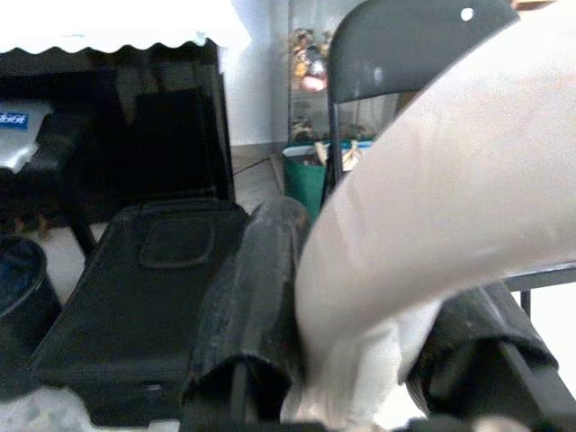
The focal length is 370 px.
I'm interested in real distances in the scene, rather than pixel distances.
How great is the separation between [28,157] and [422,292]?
83.8 cm

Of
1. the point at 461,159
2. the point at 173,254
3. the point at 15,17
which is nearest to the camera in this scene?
the point at 461,159

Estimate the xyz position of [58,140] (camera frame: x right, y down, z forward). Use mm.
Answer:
(-488, -149, 773)

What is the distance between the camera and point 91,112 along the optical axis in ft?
2.94

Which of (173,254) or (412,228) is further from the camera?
(173,254)

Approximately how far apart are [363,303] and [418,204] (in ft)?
0.06

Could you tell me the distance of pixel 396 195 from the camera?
0.06 meters

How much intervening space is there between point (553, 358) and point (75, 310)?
0.81 metres

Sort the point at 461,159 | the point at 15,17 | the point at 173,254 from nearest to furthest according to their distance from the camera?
the point at 461,159
the point at 15,17
the point at 173,254

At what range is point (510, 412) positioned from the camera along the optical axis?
6.3cm

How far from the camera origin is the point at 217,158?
3.220ft

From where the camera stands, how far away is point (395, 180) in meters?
0.07

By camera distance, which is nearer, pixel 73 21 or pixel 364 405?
pixel 364 405

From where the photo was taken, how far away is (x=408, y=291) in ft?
0.21

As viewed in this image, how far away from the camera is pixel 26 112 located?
0.77 m

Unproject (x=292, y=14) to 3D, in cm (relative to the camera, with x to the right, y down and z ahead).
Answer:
(0.9, -54.2, 100.9)

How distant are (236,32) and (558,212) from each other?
2.333 feet

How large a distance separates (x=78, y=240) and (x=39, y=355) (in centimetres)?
32.2

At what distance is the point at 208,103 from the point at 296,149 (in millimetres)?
344

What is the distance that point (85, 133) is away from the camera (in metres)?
0.85

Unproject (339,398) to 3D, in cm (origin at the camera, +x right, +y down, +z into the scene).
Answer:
(0.9, 3.4, 6.7)

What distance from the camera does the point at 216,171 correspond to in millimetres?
1016

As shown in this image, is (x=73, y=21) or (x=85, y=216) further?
(x=85, y=216)
